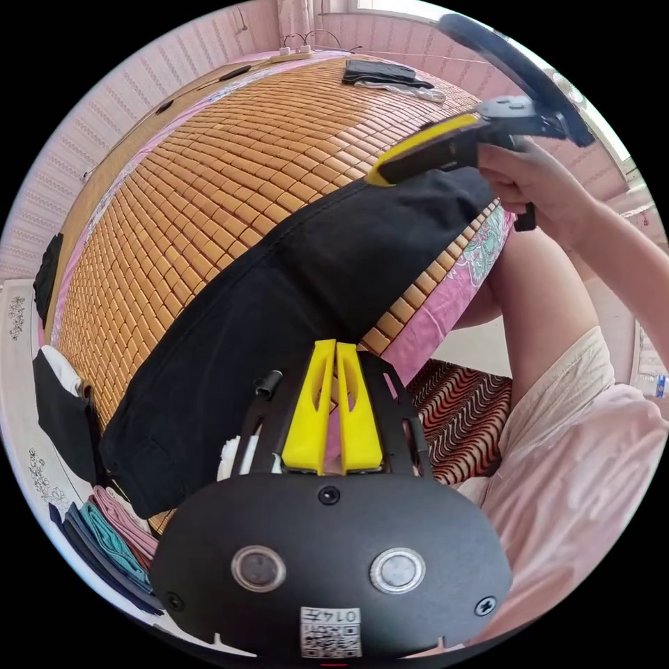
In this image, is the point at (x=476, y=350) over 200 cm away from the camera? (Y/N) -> N
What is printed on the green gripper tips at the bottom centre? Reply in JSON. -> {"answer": null, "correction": "The gripper tips at the bottom centre are yellow, not green, and no print is visible on them."}
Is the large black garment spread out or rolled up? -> It is spread out.
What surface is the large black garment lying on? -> It is lying on a bed-like surface covered by a tan mat of small rectangular tiles.
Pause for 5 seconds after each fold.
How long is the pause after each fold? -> The pause after each fold is 5 seconds.
